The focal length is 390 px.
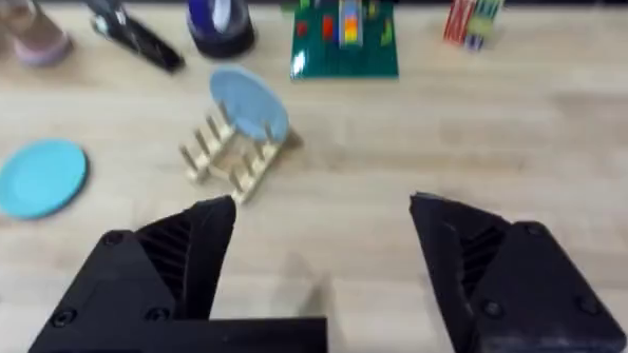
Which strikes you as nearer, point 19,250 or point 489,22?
point 19,250

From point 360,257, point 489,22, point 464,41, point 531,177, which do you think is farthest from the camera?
point 464,41

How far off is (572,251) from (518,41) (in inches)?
13.09

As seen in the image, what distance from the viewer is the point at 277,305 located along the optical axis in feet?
1.399

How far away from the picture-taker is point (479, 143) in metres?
0.505

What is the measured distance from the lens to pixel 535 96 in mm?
537

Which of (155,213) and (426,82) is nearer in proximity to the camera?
(155,213)

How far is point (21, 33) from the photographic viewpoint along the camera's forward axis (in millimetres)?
566

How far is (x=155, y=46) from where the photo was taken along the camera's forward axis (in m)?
0.569

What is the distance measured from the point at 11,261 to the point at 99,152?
164 millimetres

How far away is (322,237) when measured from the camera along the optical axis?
45.8cm

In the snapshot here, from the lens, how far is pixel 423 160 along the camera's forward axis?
19.59 inches

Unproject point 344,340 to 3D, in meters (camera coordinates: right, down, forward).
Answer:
(0.032, 0.173, 0.407)

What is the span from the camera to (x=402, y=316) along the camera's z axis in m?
0.414

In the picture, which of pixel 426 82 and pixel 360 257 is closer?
pixel 360 257

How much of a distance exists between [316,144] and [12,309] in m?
0.399

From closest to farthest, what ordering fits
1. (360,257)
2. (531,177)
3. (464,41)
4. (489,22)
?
(360,257), (531,177), (489,22), (464,41)

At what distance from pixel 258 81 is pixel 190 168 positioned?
0.163 metres

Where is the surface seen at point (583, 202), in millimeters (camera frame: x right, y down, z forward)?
(325, 32, 461)

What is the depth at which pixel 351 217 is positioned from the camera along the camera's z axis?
467mm

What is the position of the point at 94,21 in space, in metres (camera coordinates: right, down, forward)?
(-0.361, -0.256, 0.638)

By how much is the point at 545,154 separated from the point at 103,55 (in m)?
0.663

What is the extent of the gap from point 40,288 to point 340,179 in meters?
0.371
